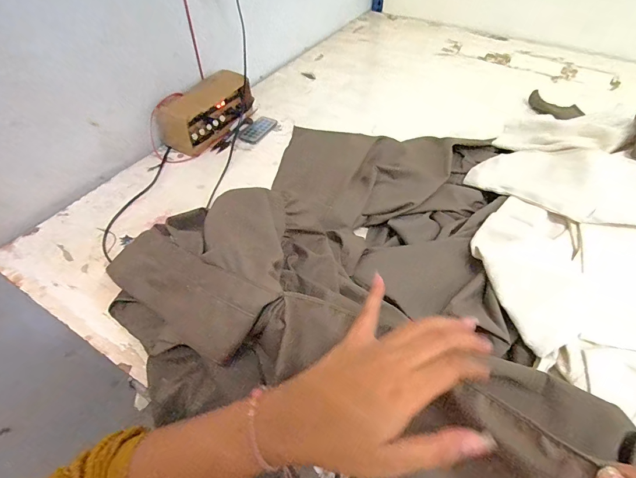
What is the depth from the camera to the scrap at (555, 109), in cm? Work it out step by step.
Opposite edges: (530, 94), (584, 115)
Physical span across the line of sight ≈ 12.3 cm
Apparent span = √((584 - 530)² + (115 - 94)²) = 58 px
Focal length ≈ 350 px
Distance = focal length × physical span / apparent span = 350 × 12.3 / 58 = 74.2 cm
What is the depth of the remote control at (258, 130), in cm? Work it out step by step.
Opposite edges: (242, 141), (272, 119)
Physical span across the line of sight ≈ 7.5 cm
Apparent span = √((272 - 242)² + (141 - 119)²) = 37 px
Distance = focal length × physical span / apparent span = 350 × 7.5 / 37 = 70.9 cm
